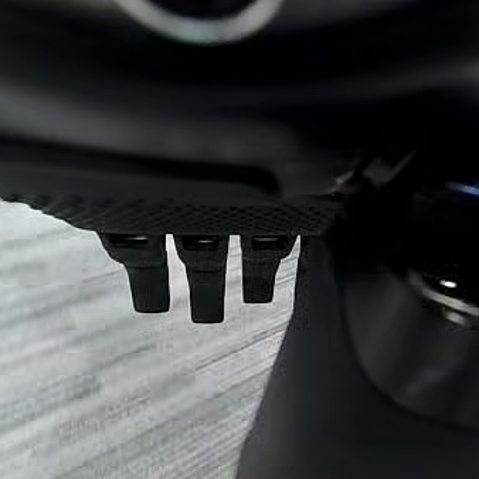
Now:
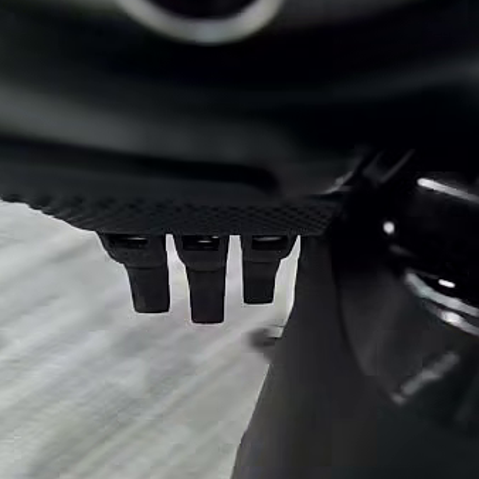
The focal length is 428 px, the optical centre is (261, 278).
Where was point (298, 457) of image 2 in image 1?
on the gripper
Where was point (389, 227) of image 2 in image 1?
moved
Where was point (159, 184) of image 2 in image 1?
on the gripper
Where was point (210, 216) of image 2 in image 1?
on the gripper
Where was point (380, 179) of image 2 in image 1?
on the gripper
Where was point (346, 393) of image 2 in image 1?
on the gripper
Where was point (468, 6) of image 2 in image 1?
on the gripper
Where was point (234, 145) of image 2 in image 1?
on the gripper
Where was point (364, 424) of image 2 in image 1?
on the gripper
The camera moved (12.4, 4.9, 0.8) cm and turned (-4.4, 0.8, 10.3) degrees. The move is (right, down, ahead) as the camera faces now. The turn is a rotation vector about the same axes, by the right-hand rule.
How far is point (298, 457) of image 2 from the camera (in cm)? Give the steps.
In image 1: it moves with the camera, so can't triangulate
Depth by eye ≈ 8.7 cm
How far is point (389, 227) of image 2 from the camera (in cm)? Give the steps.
In image 1: it moved, so can't triangulate
Depth by eye ≈ 7.1 cm
